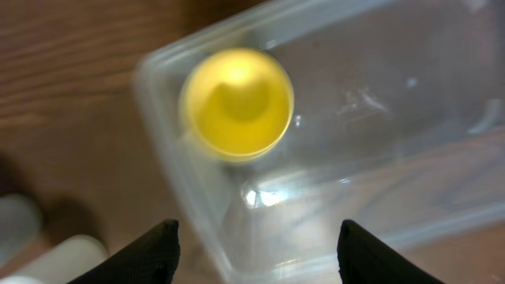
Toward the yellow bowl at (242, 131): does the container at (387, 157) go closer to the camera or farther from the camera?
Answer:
closer
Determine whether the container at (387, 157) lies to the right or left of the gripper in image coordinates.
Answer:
right
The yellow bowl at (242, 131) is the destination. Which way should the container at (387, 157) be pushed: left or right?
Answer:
left
